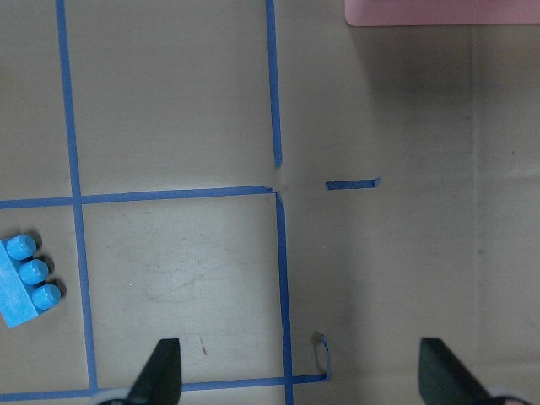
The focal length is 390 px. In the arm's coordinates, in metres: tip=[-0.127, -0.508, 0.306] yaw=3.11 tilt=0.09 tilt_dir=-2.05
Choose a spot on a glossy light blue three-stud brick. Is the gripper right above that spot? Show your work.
Glossy light blue three-stud brick: at (25, 299)
Spot straight below the gripper: (274, 243)
Gap right in the picture ~ -0.284 m
Gap up in the picture ~ -0.053 m
Picture right, in the arm's axes = (cos(yaw), sin(yaw)) = (cos(3.11), sin(3.11)) = (-1.000, 0.032)
Picture up, in the arm's axes = (-sin(yaw), cos(yaw)) = (-0.032, -1.000)
Move = gap right * picture right + gap up * picture up = -0.284 * (-1.000, 0.032) + (-0.053) * (-0.032, -1.000) = (0.286, 0.044) m
New position = tip + move = (-0.127, -0.508) + (0.286, 0.044) = (0.159, -0.464) m
Distance to move = sqrt(0.286**2 + 0.044**2) = 0.289 m
Lined up (within 0.02 m)? 0.289 >= 0.02, so no
